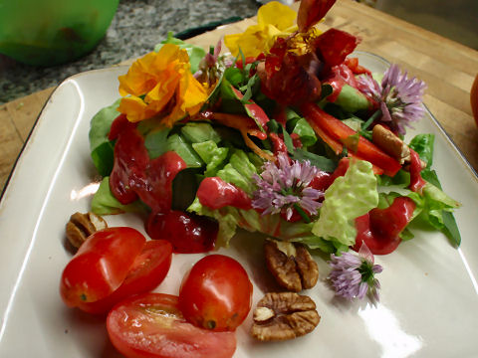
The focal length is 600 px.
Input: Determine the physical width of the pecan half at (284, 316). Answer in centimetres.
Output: approximately 1.8 cm
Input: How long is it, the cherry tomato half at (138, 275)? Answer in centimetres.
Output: approximately 4.1 cm
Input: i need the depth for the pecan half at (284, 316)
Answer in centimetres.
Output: approximately 23.0 cm
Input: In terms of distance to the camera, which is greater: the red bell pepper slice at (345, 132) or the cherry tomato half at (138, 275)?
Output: the red bell pepper slice
